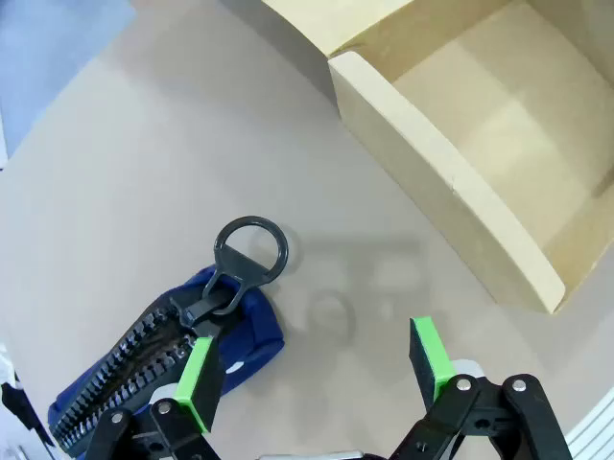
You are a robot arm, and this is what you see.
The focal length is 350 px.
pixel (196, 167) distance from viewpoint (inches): 10.8
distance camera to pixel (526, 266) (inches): 5.9
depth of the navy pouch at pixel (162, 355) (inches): 6.6
